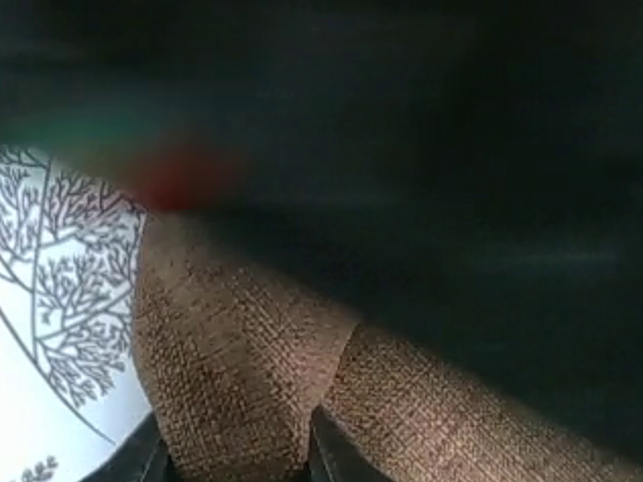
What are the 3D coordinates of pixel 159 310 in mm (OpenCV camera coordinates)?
(-25, 11, 123)

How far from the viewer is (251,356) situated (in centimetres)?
12.3

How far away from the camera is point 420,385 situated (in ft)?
0.479

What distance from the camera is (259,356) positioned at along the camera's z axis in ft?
0.404

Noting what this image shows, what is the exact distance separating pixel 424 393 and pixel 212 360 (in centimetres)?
4.4

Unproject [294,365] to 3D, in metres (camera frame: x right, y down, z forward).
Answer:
(-0.004, 0.020, 0.126)

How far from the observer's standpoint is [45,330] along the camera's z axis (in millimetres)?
149

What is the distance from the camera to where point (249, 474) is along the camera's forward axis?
0.125m

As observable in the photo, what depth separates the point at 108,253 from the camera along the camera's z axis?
0.149 metres

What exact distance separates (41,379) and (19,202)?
0.034m

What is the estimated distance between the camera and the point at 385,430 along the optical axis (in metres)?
0.148

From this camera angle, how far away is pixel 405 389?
146mm

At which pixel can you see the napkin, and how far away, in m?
[450, 450], 0.153 m

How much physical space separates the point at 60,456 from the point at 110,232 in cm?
4.6
